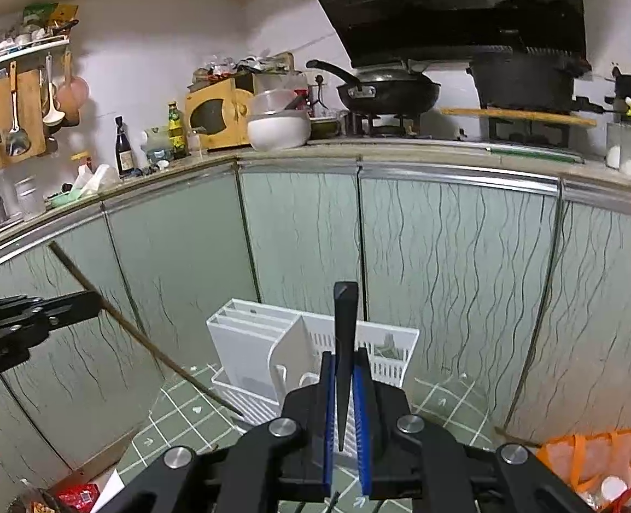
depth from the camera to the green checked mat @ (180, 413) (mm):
467
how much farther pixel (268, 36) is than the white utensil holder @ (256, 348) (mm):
1076
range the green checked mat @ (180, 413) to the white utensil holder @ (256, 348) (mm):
241
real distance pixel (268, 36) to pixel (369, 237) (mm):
1304
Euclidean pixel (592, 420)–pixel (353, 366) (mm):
814
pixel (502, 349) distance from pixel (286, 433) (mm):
734
